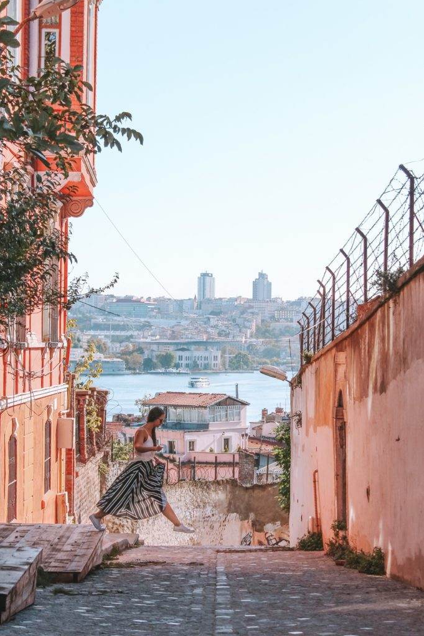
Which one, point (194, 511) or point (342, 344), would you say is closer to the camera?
point (342, 344)

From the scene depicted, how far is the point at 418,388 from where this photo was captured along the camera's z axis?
7.97m

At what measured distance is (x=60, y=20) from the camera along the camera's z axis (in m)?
15.3

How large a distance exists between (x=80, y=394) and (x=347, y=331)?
11490 mm

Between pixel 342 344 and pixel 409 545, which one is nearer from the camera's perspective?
pixel 409 545

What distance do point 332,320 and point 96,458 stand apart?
12.3m

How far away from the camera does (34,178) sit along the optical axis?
14101mm

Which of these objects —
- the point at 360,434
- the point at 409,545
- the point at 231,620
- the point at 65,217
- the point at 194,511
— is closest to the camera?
the point at 231,620

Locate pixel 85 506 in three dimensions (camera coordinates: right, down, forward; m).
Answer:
(-3.48, 5.19, 22.38)

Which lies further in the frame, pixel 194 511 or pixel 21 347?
pixel 194 511

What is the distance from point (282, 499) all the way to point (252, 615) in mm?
19388

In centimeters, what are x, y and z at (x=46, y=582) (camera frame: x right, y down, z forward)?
(-148, 236, 727)

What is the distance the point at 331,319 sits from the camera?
15148 mm

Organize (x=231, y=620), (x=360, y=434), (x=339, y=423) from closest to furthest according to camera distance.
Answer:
(x=231, y=620) < (x=360, y=434) < (x=339, y=423)

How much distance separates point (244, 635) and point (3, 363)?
8.30 meters

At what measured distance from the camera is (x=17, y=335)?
13.3m

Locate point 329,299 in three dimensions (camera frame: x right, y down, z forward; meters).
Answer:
(2.32, -0.37, 16.14)

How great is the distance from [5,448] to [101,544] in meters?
3.98

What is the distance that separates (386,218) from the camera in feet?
34.2

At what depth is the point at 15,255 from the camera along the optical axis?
7777mm

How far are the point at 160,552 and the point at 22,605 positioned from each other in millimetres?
7721

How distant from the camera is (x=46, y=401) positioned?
16516 millimetres

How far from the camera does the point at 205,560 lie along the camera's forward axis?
1167 cm
